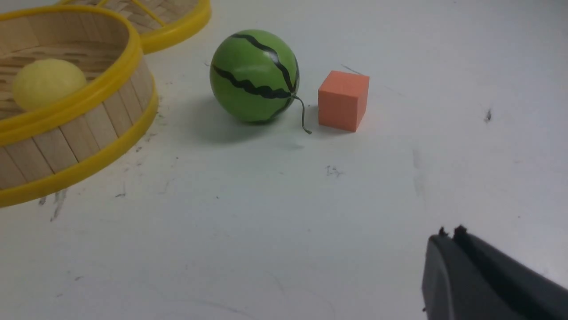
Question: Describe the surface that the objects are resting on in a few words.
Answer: A scuffed white tabletop

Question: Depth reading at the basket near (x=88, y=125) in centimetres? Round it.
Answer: 31 centimetres

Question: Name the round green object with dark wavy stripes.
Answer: A toy watermelon

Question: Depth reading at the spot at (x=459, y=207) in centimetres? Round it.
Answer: 28 centimetres

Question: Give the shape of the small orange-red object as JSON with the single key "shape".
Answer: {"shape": "cube"}

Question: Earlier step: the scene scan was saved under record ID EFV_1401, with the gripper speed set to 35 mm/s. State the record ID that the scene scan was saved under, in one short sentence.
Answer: The scene scan was saved under record ID EFV_1401.

